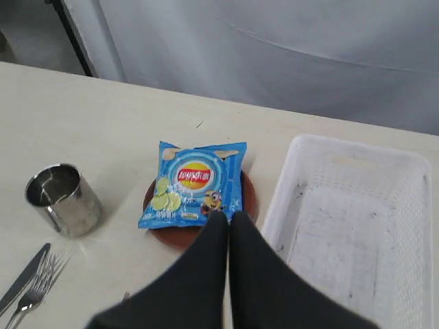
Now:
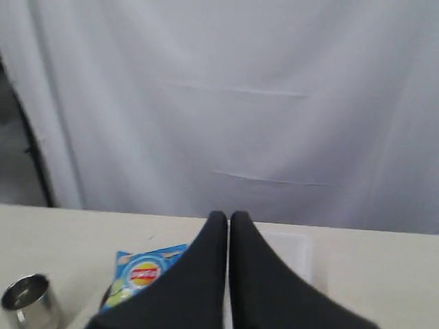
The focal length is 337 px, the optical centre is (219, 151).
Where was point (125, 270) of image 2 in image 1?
[171, 167]
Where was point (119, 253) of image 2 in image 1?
[163, 143]
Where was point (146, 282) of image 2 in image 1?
[197, 185]
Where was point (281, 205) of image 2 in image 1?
[347, 92]
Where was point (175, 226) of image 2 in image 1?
[227, 114]
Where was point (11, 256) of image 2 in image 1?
[41, 130]
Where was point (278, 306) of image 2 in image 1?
on the gripper
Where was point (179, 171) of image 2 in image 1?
[228, 40]
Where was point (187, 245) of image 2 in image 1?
[246, 144]
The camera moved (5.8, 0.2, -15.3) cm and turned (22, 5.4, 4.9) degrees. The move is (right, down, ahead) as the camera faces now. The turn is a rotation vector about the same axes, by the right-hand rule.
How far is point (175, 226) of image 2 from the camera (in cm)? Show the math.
In image 1: (227, 114)
Lens distortion: small
With the camera's turn undone = (227, 114) rotated by (-22, -5.4, -4.9) degrees = (197, 247)
Parallax in x = 197 − 175 = 22 px
Pixels from centre = 197 − 219 = -22 px
Depth = (focal length × move right − pixels from centre × move ahead) / parallax = (337 × 5.8 − (-22) × (-15.3)) / 22 = (1954.6 − 336.6) / 22 = 1618 / 22 = 73.5 cm
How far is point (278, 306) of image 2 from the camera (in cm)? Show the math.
In image 1: it moves with the camera, so can't triangulate
Depth ≈ 6.2 cm
